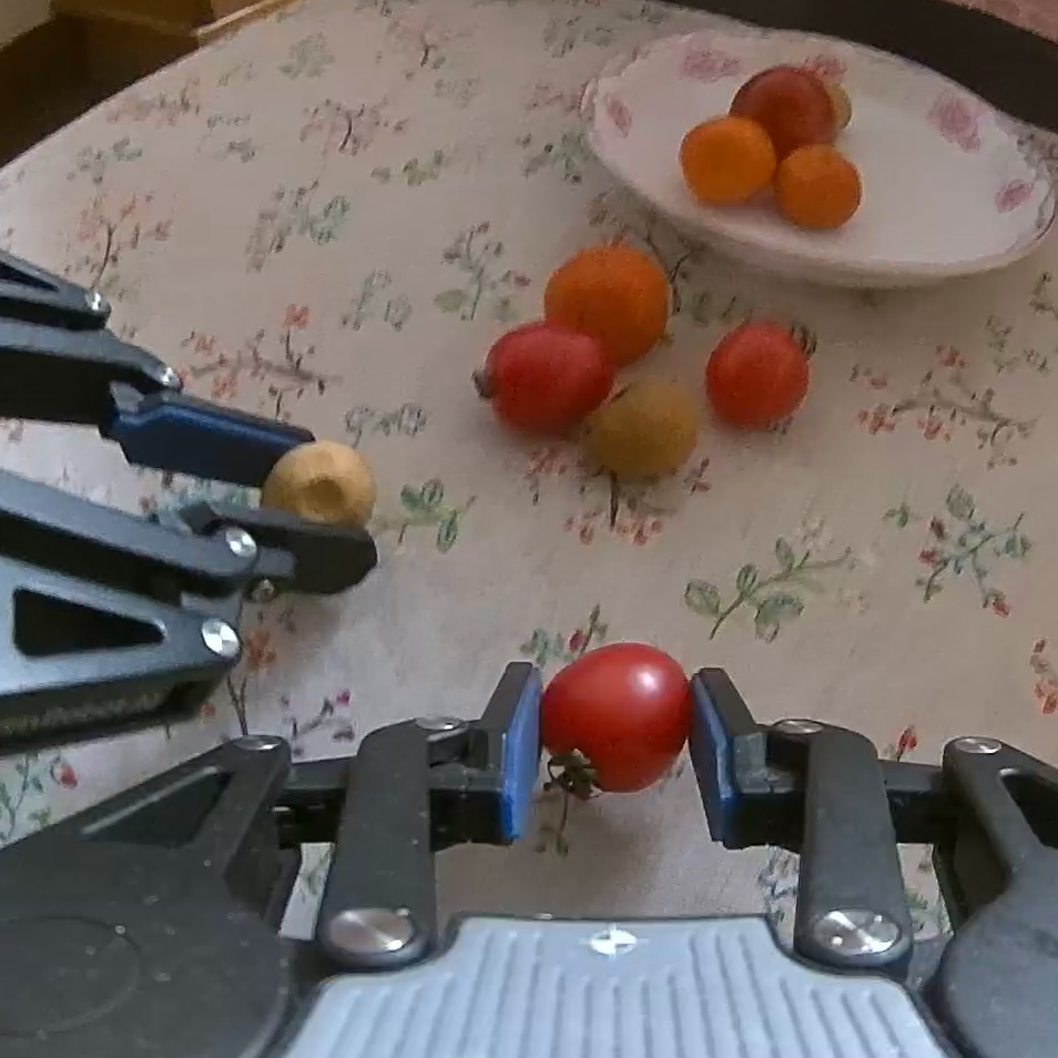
Is the red tomato located at (618, 706) the wrong answer to 'which is more to the right in this image, the red tomato located at (618, 706) or the red apple?'
yes
If a sonar at the camera pinged, whose echo would come back first, the red tomato located at (618, 706) or the red apple?
the red tomato
To close the gap between the red tomato located at (618, 706) and the red apple by moving only the red tomato located at (618, 706), which way should the arm slide it in the image, left or right?
right
Suppose the picture is drawn on a screen starting at its top row. Which shows up first, the red tomato located at (618, 706) or the red apple?
the red apple
